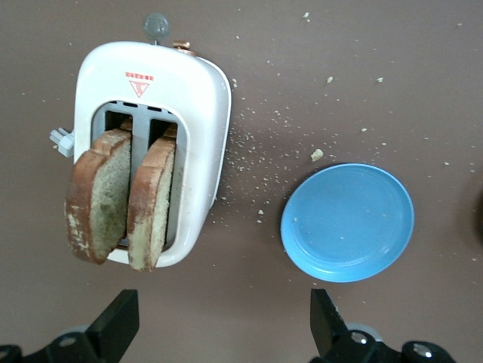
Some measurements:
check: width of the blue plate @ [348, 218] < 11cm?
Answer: No
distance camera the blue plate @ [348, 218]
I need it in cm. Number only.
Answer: 45.7
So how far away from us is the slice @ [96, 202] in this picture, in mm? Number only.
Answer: 226
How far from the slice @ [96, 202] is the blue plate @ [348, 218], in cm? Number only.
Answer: 36.4
